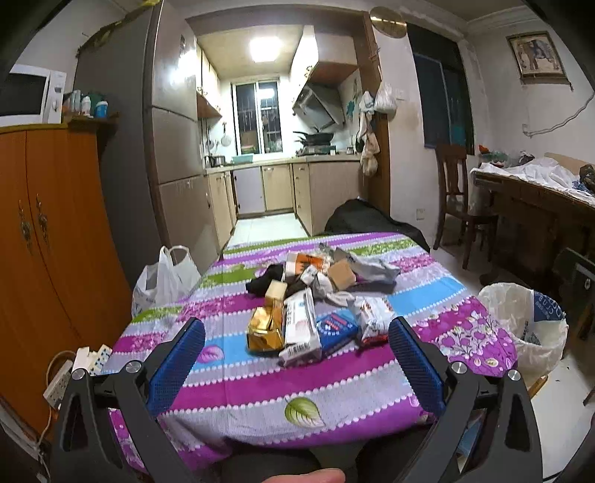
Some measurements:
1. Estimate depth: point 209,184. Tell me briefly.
Estimated at 1.7 metres.
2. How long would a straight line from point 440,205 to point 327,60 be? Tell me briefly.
About 1.6 metres.
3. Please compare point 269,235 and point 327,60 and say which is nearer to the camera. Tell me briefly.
Should be point 327,60.
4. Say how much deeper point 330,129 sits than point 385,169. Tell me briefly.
Depth difference is 0.9 metres.
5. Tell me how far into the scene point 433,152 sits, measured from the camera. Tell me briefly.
Around 1.5 metres.
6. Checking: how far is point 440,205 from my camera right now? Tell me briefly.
1.7 metres.
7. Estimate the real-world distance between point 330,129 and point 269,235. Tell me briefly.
Straight line: 1.5 metres.
